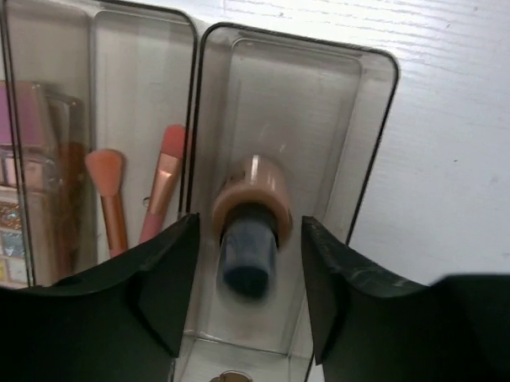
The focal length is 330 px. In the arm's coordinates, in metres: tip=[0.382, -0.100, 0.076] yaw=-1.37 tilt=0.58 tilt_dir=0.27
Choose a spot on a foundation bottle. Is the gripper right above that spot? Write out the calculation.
Foundation bottle: pixel (251, 211)
Going straight down, the gripper lands at: (249, 222)
Offset right in the picture ≈ 0.002 m
Offset up in the picture ≈ 0.011 m
Picture right, in the arm's axes = (cos(yaw), sin(yaw)) = (cos(-1.37), sin(-1.37)) = (0.199, -0.980)
Picture up, in the arm's axes = (-sin(yaw), cos(yaw)) = (0.980, 0.199)
Move = offset right × picture right + offset up × picture up = 0.002 × (0.199, -0.980) + 0.011 × (0.980, 0.199) = (0.011, 0.000) m
Target = tip + move = (0.382, -0.100) + (0.011, 0.000) = (0.393, -0.100) m
Length of the move = √(0.011² + 0.000²) = 0.011 m
Lined up (within 0.02 m)? 0.011 < 0.02, so yes
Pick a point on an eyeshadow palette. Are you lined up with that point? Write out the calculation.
Eyeshadow palette: pixel (11, 232)
Going straight down, the gripper lands at: (249, 222)
Offset right in the picture ≈ -0.137 m
Offset up in the picture ≈ -0.020 m
Picture right, in the arm's axes = (cos(yaw), sin(yaw)) = (cos(-1.37), sin(-1.37)) = (0.199, -0.980)
Picture up, in the arm's axes = (-sin(yaw), cos(yaw)) = (0.980, 0.199)
Move = offset right × picture right + offset up × picture up = -0.137 × (0.199, -0.980) + (-0.020) × (0.980, 0.199) = (-0.047, 0.130) m
Target = tip + move = (0.382, -0.100) + (-0.047, 0.130) = (0.335, 0.030) m
Length of the move = √((-0.047)² + 0.130²) = 0.138 m
Lined up (within 0.02 m)? 0.138 ≥ 0.02, so no
